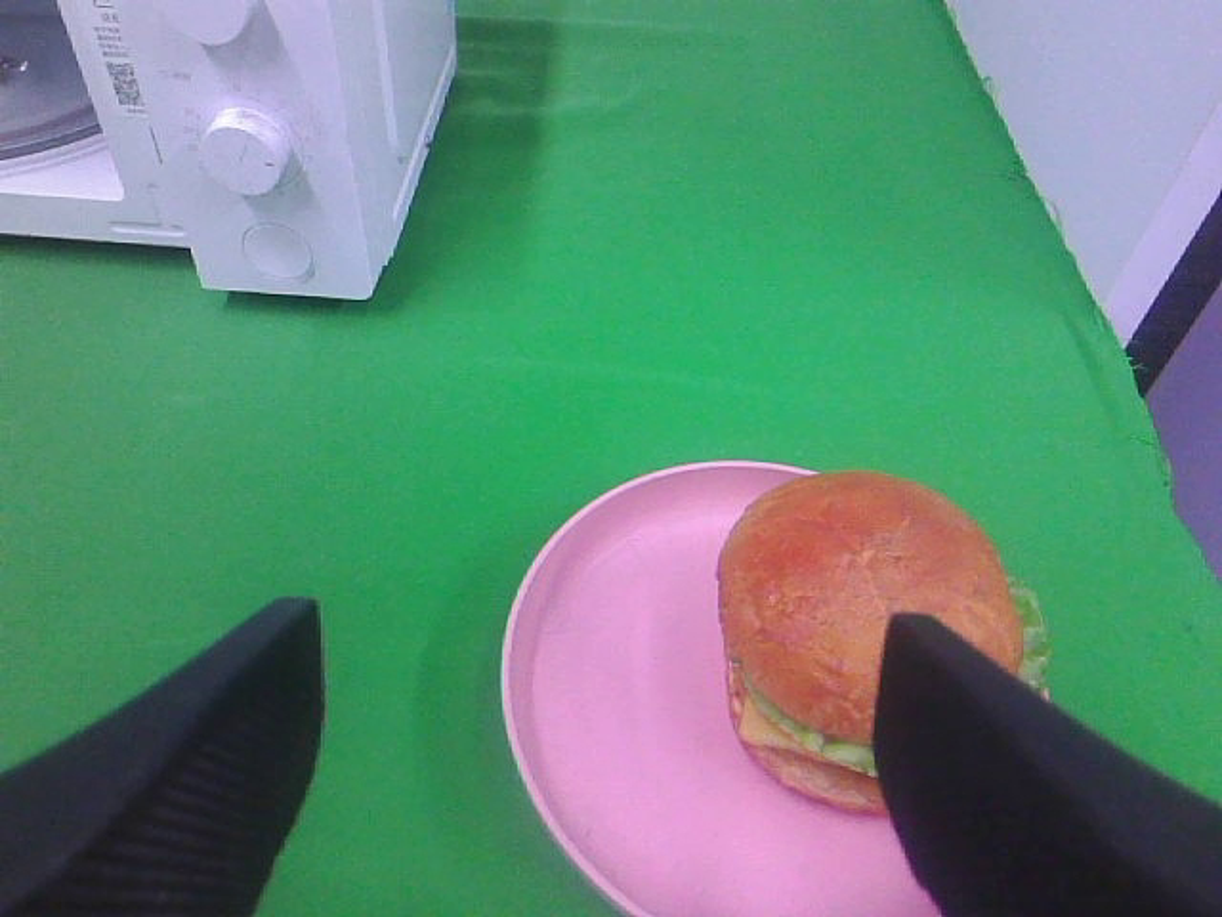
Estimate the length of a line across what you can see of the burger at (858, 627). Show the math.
Physical size: about 11.1 cm
Edges: (734, 721), (984, 533)
Apparent size = sqrt((984 - 734)^2 + (721 - 533)^2) = 313 px
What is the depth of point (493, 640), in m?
0.40
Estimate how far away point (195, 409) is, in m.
0.48
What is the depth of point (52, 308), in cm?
52.7
